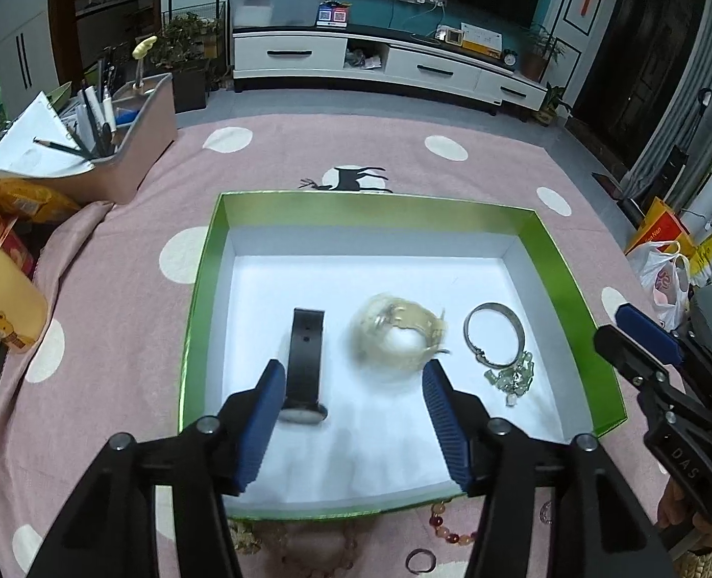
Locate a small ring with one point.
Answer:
(421, 559)

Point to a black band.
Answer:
[306,360]

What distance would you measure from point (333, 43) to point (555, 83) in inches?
71.81

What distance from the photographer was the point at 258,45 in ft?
3.90

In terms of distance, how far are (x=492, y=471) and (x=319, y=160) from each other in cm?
37.2

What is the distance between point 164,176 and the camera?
1.025 feet

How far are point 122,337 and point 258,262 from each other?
136 mm

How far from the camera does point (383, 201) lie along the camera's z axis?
0.23 m

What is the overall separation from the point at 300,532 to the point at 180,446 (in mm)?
145

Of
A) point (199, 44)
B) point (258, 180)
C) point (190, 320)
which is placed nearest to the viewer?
point (190, 320)

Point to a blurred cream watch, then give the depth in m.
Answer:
(397, 336), 0.225 m

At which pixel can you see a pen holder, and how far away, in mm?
(132, 133), 252 mm

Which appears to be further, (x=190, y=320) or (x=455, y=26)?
(x=455, y=26)

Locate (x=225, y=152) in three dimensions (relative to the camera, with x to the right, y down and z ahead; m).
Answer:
(-0.168, -0.176, 0.351)

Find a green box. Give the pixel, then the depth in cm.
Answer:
[372,201], 22.9 cm

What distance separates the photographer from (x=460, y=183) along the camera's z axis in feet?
1.26

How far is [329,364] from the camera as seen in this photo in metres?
0.22

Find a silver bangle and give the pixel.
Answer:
[495,331]

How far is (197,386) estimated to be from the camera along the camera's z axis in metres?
0.15

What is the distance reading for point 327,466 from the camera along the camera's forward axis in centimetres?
17.9

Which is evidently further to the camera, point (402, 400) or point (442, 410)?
point (402, 400)

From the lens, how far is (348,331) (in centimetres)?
23.8

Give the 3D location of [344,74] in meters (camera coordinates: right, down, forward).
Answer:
(-0.061, -1.181, 1.433)
